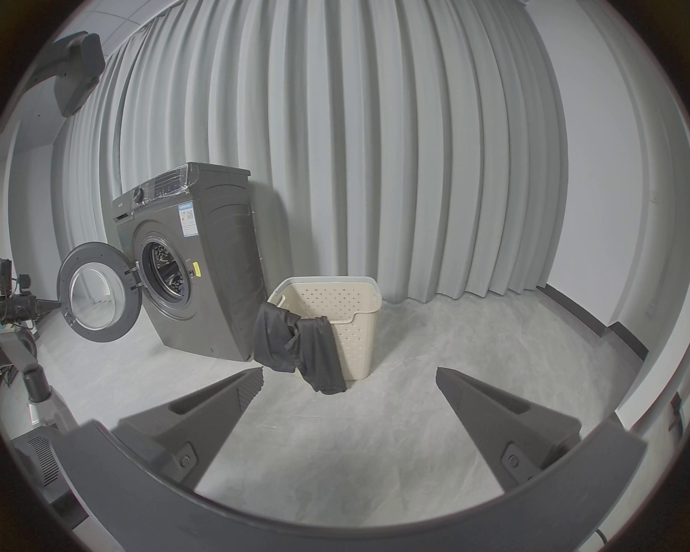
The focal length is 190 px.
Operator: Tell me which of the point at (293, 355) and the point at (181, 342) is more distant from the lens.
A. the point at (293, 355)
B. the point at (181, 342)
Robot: B
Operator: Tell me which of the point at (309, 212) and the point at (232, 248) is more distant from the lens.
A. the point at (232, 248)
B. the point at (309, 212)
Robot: B
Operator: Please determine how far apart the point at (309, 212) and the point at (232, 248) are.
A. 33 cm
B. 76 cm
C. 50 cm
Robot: C
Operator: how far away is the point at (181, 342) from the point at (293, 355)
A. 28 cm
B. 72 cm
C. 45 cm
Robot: B
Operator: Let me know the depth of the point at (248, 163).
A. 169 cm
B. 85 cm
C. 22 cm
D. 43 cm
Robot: B
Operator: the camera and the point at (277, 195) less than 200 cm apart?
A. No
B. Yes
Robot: B
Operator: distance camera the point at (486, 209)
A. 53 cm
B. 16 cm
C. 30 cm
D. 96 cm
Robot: D
